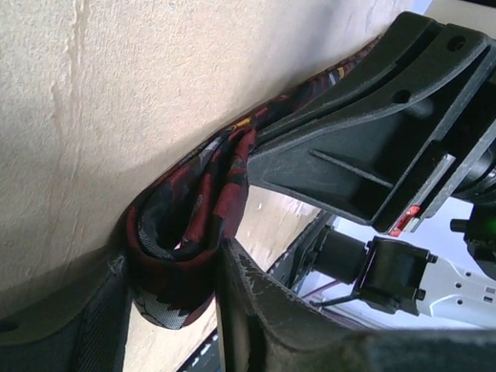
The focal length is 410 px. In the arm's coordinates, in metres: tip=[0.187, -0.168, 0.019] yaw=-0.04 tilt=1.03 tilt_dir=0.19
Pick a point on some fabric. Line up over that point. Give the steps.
Fabric: pixel (183, 212)
Where the gripper would land: (172, 243)
Offset right in the image ≈ 0.012 m
Offset up in the image ≈ 0.004 m
Image right, in the arm's axes = (cos(yaw), sin(yaw)) = (cos(-0.04), sin(-0.04)) = (0.999, -0.040)
Image up, in the arm's axes = (-sin(yaw), cos(yaw)) = (0.040, 0.999)
Move = offset right * image right + offset up * image up = 0.012 * (0.999, -0.040) + 0.004 * (0.040, 0.999) = (0.012, 0.004) m
Goal = tip + move = (0.187, -0.168) + (0.012, 0.004) = (0.199, -0.164) m
Distance to move = sqrt(0.012^2 + 0.004^2) = 0.013 m
Lined up before moving (within 0.02 m)? 0.013 < 0.02, so yes
